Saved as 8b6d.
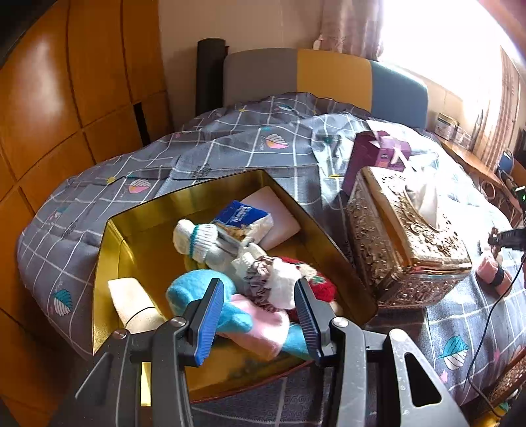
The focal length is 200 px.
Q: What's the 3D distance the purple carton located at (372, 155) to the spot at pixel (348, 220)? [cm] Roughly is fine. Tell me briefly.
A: approx 11 centimeters
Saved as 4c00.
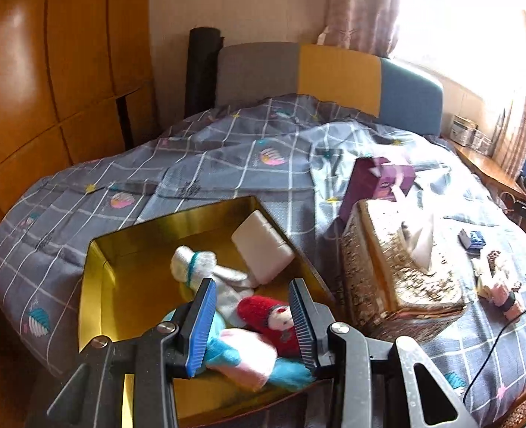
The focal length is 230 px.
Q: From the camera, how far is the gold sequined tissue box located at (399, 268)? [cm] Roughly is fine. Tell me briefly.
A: Estimated at 19 centimeters.
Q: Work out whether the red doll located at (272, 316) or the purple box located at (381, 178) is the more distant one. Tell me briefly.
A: The purple box, I'd say.
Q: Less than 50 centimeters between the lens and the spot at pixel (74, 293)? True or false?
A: True.
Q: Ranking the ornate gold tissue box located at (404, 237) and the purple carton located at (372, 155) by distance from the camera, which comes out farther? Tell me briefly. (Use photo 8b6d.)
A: The farther one is the purple carton.
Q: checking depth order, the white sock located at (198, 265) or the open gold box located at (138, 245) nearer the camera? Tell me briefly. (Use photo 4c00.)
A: The white sock is in front.
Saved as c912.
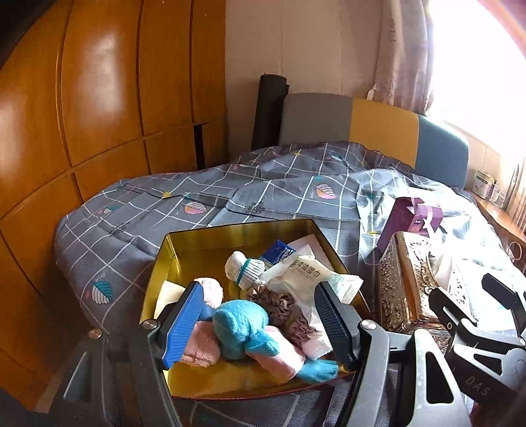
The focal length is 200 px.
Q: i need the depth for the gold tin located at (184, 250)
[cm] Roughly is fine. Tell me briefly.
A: Close to 37 centimeters.
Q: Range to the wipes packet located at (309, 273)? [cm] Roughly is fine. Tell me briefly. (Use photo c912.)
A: Somewhere near 23 centimeters.
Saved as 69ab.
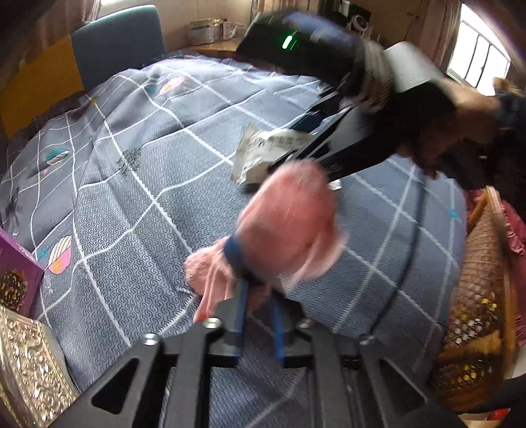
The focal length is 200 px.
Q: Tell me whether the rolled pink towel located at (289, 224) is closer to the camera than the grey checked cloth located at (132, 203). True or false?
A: True.
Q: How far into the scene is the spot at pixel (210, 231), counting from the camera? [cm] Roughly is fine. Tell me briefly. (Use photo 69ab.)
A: I'd say 19 centimeters.
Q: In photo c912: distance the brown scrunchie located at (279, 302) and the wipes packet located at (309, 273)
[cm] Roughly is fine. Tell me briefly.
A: I'd say 5 centimeters.
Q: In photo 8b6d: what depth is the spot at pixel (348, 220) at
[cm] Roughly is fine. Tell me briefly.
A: Somewhere near 28 centimeters.
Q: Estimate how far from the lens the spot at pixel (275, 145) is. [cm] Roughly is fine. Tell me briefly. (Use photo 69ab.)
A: The spot at pixel (275, 145) sits about 20 centimeters away.
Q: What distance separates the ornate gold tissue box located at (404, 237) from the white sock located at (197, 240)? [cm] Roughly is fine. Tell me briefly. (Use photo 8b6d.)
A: Looks like 22 centimeters.
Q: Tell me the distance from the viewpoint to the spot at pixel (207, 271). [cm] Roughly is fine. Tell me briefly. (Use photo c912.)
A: 34 centimeters from the camera.
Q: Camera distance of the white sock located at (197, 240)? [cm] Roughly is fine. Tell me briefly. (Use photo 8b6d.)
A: Close to 23 centimeters.
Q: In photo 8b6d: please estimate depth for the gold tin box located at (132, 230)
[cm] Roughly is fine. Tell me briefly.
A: Around 29 centimeters.
